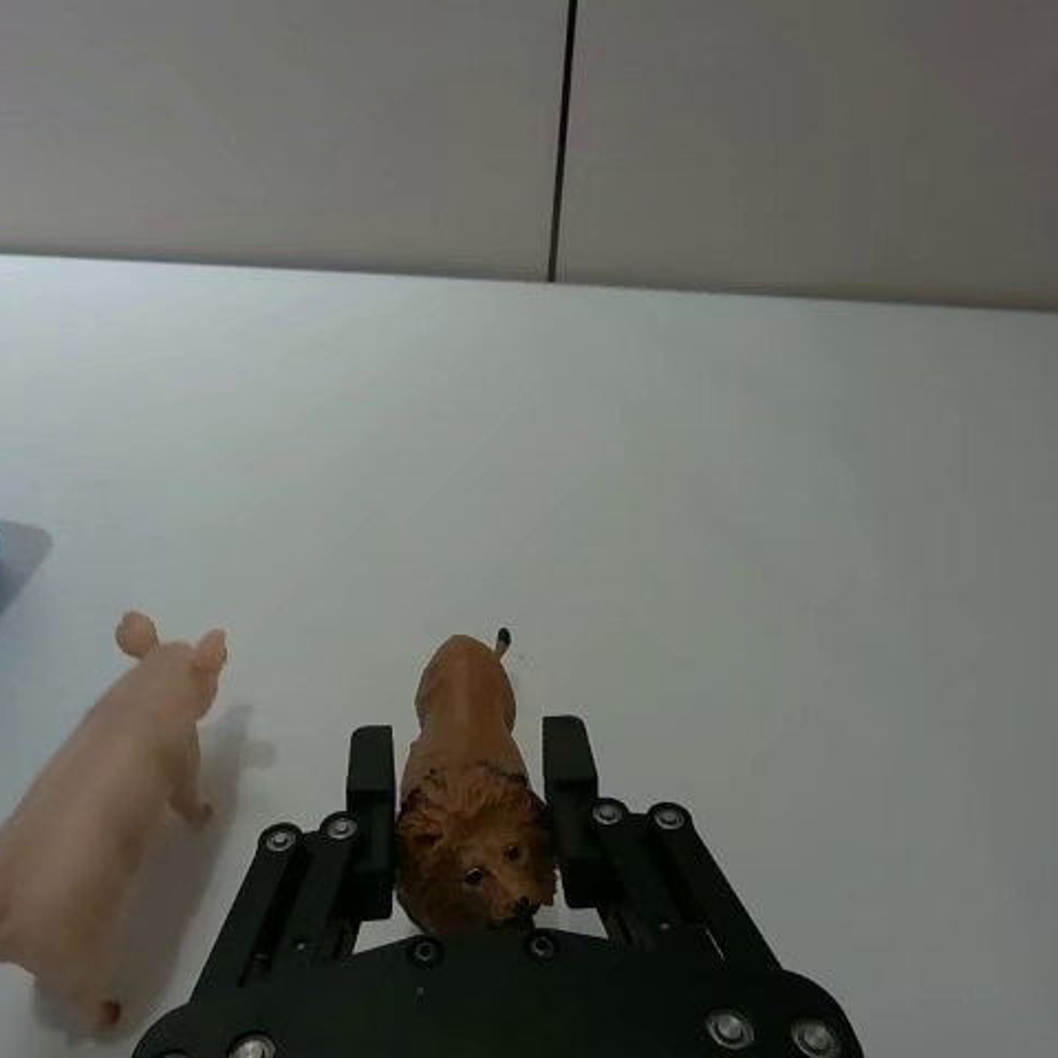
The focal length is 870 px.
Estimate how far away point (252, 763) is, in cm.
24.3
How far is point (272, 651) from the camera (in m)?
0.277
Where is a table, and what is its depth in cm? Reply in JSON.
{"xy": [803, 486], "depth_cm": 34.8}
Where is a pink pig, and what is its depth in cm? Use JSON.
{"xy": [98, 829], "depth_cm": 17.5}
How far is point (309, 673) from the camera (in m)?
0.269
